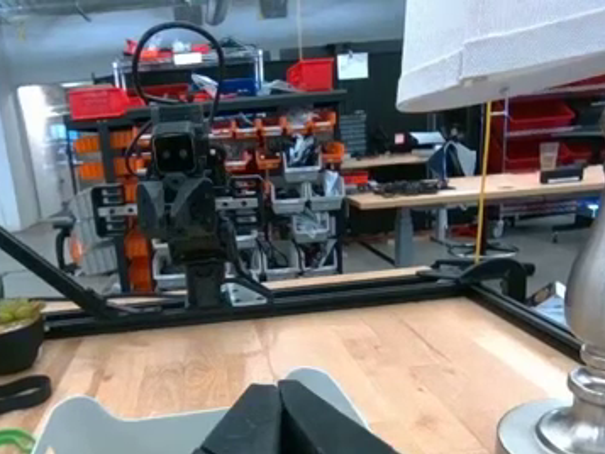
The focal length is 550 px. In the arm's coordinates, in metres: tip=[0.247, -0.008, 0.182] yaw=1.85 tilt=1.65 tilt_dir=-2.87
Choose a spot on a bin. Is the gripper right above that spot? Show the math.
Bin: at (119, 448)
Where the gripper would land: below the image
Error right in the image ≈ -0.101 m
Error up in the image ≈ 0.258 m
Image right, in the arm's axes = (cos(yaw), sin(yaw)) = (cos(1.85), sin(1.85)) = (-0.276, 0.961)
Image up, in the arm's axes = (-sin(yaw), cos(yaw)) = (-0.961, -0.276)
Move = error right × image right + error up × image up = -0.101 × (-0.276, 0.961) + 0.258 × (-0.961, -0.276) = (-0.220, -0.168) m
Goal = tip + move = (0.247, -0.008) + (-0.220, -0.168) = (0.027, -0.176) m
Distance to move = √((-0.220)² + (-0.168)²) = 0.277 m
Lined up (within 0.02 m)? 0.277 ≥ 0.02, so no
